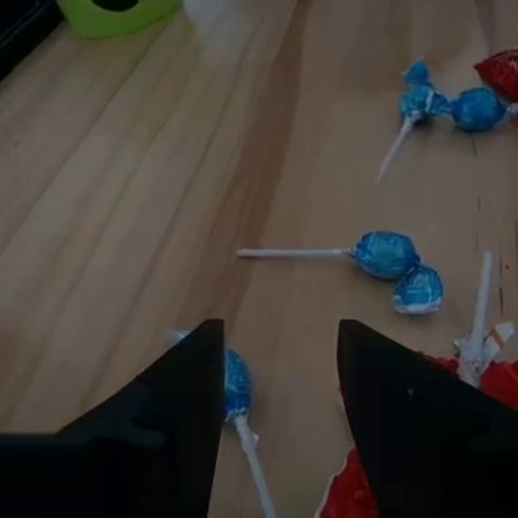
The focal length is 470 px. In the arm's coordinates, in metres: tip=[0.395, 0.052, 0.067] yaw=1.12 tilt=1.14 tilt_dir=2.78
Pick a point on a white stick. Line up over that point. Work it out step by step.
White stick: at (239, 419)
Where the gripper would land: (312, 456)
Offset right in the picture: about -0.023 m
Offset up in the picture: about 0.011 m
Picture right, in the arm's axes = (cos(yaw), sin(yaw)) = (cos(1.12), sin(1.12)) = (0.436, 0.900)
Picture up, in the arm's axes = (-sin(yaw), cos(yaw)) = (-0.900, 0.436)
Move = offset right * picture right + offset up * picture up = -0.023 * (0.436, 0.900) + 0.011 * (-0.900, 0.436) = (-0.020, -0.016) m
New position = tip + move = (0.395, 0.052) + (-0.020, -0.016) = (0.375, 0.036) m
Distance to move = sqrt((-0.020)^2 + (-0.016)^2) = 0.026 m
Lined up to begin with (within 0.02 m)? 0.026 >= 0.02, so no
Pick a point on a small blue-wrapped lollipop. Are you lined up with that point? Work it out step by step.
Small blue-wrapped lollipop: at (383, 253)
Where the gripper would land: (312, 456)
Offset right in the picture: about 0.038 m
Offset up in the picture: about 0.069 m
Picture right, in the arm's axes = (cos(yaw), sin(yaw)) = (cos(1.12), sin(1.12)) = (0.436, 0.900)
Picture up, in the arm's axes = (-sin(yaw), cos(yaw)) = (-0.900, 0.436)
Move = offset right * picture right + offset up * picture up = 0.038 * (0.436, 0.900) + 0.069 * (-0.900, 0.436) = (-0.046, 0.064) m
New position = tip + move = (0.395, 0.052) + (-0.046, 0.064) = (0.349, 0.116) m
Distance to move = sqrt((-0.046)^2 + 0.064^2) = 0.079 m
Lined up (within 0.02 m)? 0.079 >= 0.02, so no
